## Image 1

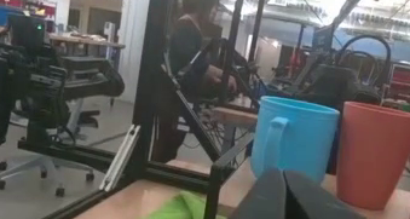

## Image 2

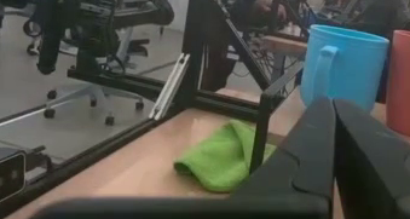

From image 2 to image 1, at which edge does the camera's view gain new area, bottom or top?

top

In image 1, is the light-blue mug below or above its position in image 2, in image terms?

below

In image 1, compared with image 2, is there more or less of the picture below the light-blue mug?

less

